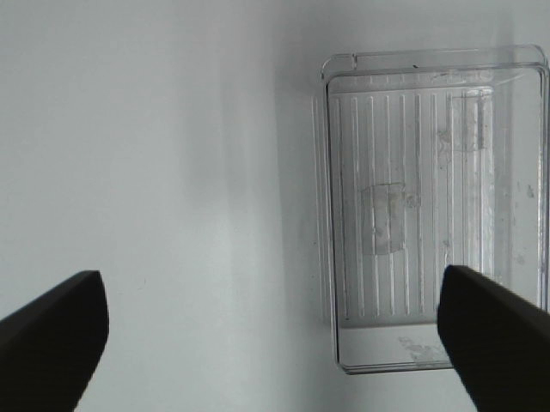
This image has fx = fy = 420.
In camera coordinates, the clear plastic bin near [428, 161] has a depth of 31.0 centimeters.
